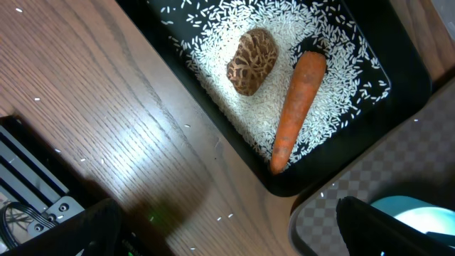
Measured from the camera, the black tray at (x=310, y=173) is 10.3 inches away.
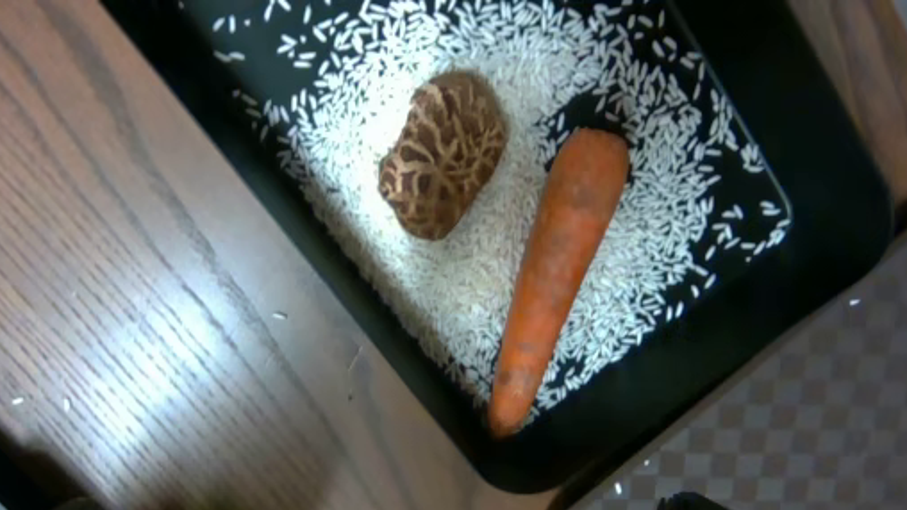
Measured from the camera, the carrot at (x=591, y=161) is 8.7 inches away.
